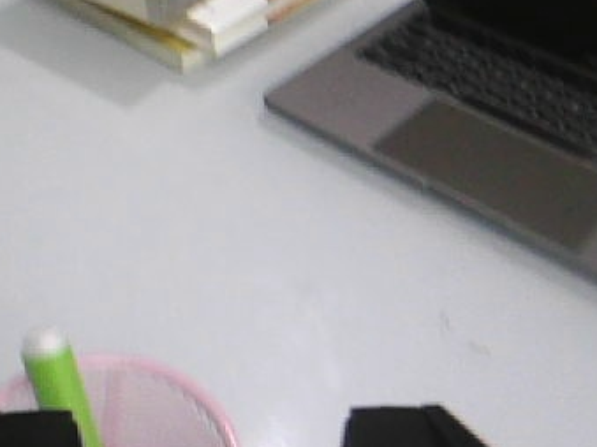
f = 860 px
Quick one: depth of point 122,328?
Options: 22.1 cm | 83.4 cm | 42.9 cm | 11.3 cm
42.9 cm

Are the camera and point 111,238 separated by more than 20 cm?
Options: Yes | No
Yes

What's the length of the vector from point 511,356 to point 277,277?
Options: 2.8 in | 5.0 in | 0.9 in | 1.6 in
5.0 in

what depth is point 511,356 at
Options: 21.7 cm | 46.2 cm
46.2 cm

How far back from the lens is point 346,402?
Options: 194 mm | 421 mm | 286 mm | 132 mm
421 mm

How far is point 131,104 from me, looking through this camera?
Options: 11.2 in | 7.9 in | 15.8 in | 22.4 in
22.4 in

